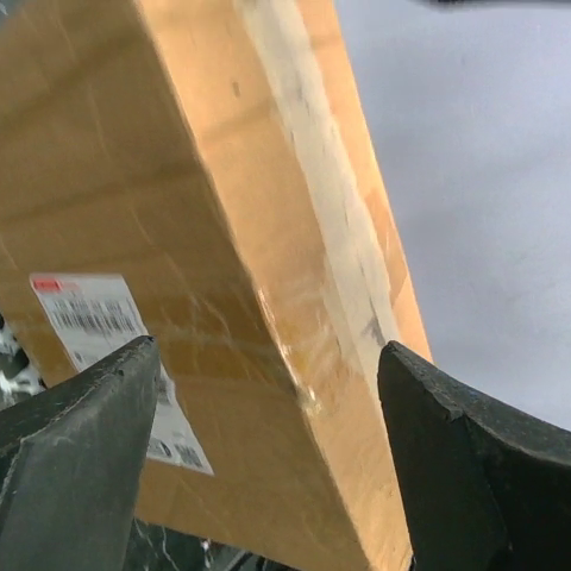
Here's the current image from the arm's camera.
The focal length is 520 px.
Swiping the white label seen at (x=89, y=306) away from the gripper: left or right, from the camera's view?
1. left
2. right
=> 1.
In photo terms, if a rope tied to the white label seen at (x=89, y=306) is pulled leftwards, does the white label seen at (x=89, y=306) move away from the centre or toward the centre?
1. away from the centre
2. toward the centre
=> 1.
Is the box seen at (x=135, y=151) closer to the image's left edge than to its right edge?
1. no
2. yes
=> 2.
